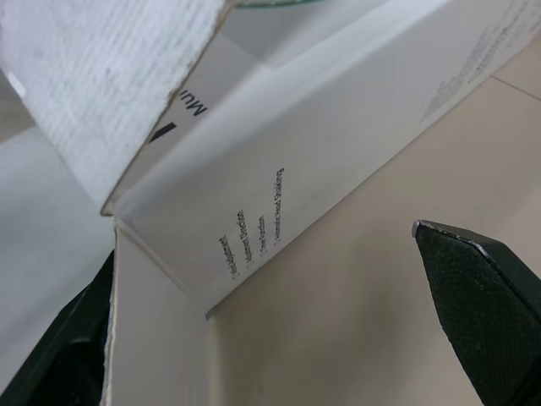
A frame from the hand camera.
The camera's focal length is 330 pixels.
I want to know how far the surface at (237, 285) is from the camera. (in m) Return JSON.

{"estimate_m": 0.126}

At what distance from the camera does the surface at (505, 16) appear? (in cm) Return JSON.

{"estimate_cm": 13.5}

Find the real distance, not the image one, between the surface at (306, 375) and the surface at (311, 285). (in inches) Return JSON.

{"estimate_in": 1.3}

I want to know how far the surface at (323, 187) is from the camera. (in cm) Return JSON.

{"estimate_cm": 11.9}

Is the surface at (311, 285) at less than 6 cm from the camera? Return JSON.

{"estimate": false}

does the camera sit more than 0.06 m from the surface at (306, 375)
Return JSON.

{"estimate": true}

